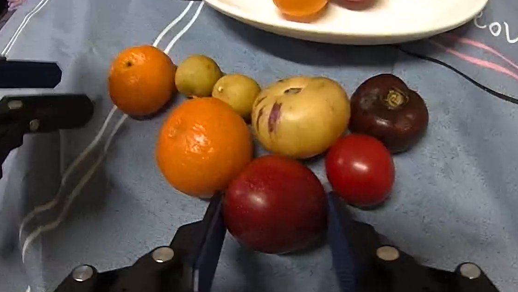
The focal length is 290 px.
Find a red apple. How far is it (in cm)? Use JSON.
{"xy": [276, 200], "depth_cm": 10.0}
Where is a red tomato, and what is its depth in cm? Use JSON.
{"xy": [358, 162], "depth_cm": 11.1}
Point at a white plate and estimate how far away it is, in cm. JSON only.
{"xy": [443, 1], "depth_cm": 16.8}
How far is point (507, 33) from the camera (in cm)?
15.7
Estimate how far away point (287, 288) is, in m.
0.112
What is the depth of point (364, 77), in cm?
15.7
